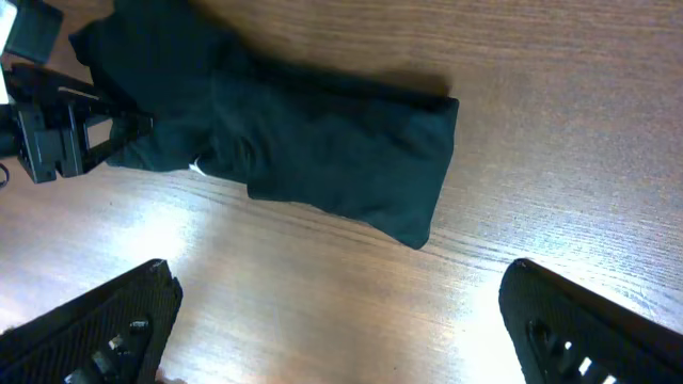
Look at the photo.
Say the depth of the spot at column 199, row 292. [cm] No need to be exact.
About 42 centimetres.

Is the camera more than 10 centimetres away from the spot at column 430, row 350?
Yes.

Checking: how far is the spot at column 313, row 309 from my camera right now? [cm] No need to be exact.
About 38 centimetres.

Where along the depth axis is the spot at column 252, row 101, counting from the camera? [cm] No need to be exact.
About 29 centimetres.

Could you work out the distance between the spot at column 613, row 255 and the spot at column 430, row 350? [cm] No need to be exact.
About 19 centimetres.

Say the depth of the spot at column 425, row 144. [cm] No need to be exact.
About 26 centimetres.

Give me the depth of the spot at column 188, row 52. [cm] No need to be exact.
About 30 centimetres.

